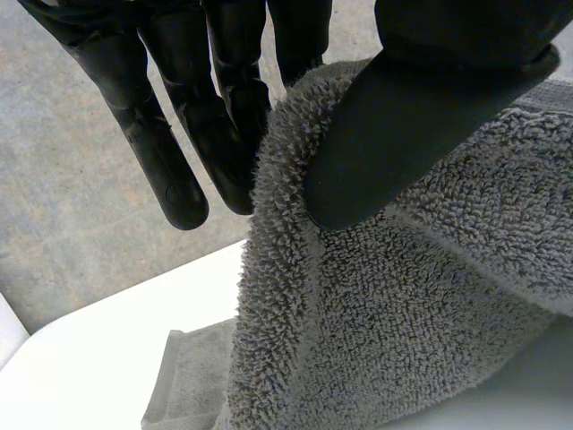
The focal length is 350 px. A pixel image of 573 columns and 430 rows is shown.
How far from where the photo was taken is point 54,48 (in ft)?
1.76

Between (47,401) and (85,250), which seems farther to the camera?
(85,250)

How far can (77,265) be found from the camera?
23.85 inches

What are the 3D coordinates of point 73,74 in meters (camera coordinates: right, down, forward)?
(-0.336, -0.225, 0.548)

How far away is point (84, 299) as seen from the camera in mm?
617

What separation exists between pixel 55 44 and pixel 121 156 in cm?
18.8

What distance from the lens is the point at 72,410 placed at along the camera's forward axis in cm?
38.2

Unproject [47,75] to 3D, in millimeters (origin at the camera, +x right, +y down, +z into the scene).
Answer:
(-371, -221, 540)

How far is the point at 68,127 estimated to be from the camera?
0.56 meters

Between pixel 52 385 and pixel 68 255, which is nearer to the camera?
pixel 52 385

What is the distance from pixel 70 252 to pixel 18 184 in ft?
0.43

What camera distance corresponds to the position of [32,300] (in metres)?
0.60

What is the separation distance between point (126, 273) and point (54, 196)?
175 millimetres

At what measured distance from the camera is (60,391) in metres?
0.42

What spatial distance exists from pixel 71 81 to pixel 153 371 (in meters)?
0.46

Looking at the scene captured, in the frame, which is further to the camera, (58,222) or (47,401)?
(58,222)

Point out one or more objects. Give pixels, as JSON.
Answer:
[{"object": "towel", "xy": [375, 313]}]

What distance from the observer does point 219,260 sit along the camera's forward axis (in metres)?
0.62
